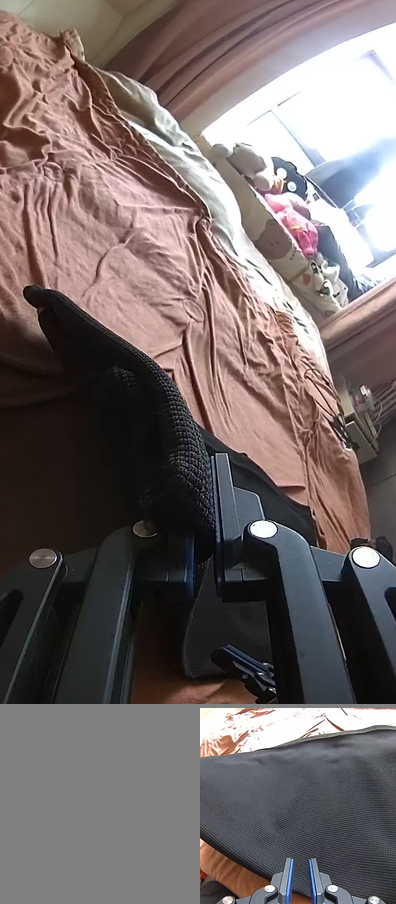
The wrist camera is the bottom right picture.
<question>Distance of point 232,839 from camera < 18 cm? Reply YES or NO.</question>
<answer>YES</answer>
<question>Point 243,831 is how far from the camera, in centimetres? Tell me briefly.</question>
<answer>The camera sees point 243,831 at a depth of 15.0 cm.</answer>
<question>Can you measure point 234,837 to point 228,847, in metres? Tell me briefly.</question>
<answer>The estimated distance from point 228,847 to point 234,837 is 0.014 m.</answer>
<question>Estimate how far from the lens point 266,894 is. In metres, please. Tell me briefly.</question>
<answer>Looking through the camera, point 266,894 is about 0.072 m away.</answer>
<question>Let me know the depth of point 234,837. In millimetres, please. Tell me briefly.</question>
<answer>From the lens, point 234,837 is about 143 mm away.</answer>
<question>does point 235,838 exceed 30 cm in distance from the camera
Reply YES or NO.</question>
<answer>NO</answer>
